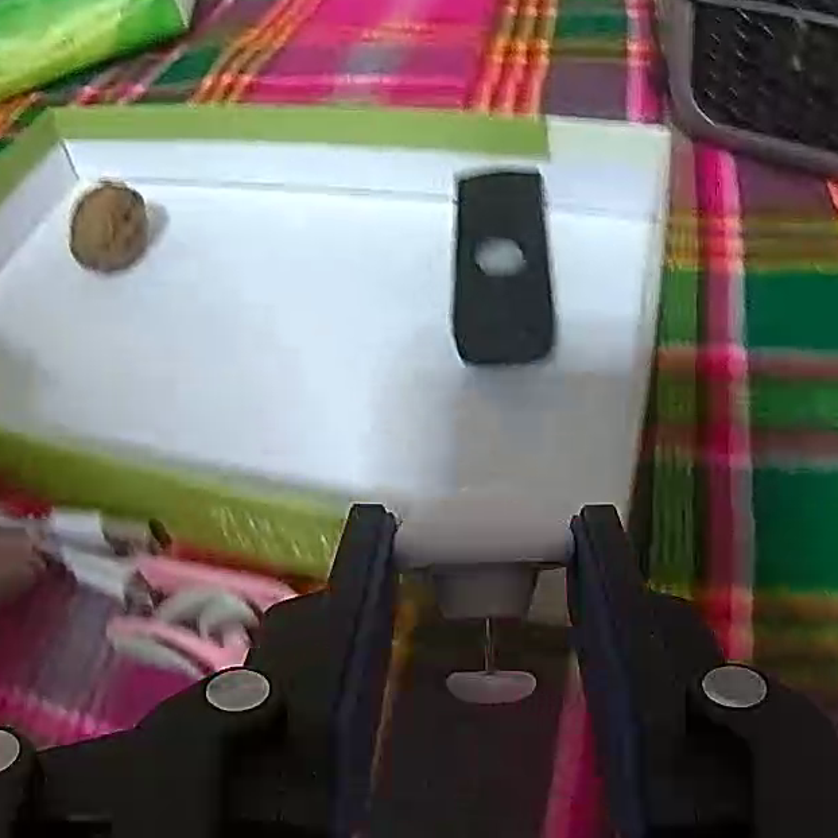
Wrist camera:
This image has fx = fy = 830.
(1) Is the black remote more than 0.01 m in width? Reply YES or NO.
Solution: YES
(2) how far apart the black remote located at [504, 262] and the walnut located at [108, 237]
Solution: approx 0.14 m
